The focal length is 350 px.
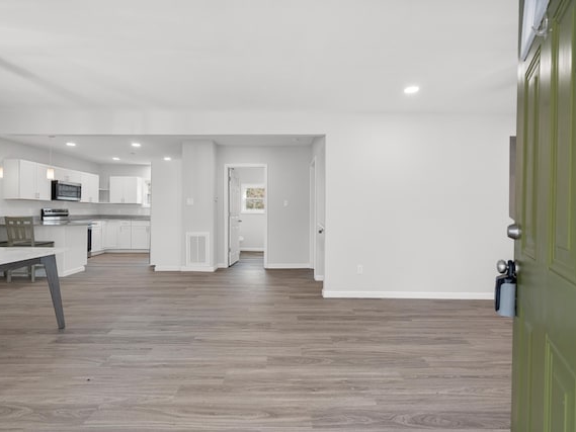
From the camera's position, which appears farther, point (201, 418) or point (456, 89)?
point (456, 89)

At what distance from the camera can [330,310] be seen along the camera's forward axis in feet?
12.7

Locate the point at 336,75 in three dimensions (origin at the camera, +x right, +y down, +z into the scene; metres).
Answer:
(0.46, -1.32, 3.30)

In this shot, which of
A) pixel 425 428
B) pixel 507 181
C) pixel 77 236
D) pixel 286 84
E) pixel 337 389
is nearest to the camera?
pixel 425 428

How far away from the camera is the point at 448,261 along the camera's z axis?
14.7 feet

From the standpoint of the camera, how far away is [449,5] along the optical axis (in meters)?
2.23

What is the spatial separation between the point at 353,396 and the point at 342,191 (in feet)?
9.11

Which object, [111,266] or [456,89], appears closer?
[456,89]

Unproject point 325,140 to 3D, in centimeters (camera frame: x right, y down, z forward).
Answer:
(48, -98, 453)

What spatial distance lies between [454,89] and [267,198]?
3.81 metres

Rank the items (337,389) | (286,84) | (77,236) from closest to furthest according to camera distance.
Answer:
(337,389)
(286,84)
(77,236)

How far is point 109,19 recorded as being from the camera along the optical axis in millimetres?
2336

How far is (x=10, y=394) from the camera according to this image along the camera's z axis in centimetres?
205

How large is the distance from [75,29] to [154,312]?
105 inches

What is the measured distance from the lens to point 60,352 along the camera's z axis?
2.65m

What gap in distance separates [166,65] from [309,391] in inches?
111

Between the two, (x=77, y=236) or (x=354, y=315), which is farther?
(x=77, y=236)

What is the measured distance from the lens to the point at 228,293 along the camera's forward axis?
4558 mm

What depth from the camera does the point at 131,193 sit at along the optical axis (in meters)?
8.83

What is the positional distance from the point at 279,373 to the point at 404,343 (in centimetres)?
116

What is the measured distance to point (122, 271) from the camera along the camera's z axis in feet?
20.1

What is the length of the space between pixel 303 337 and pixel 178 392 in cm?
120

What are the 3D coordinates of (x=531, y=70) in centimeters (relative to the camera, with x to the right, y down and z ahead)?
(74, -44, 108)
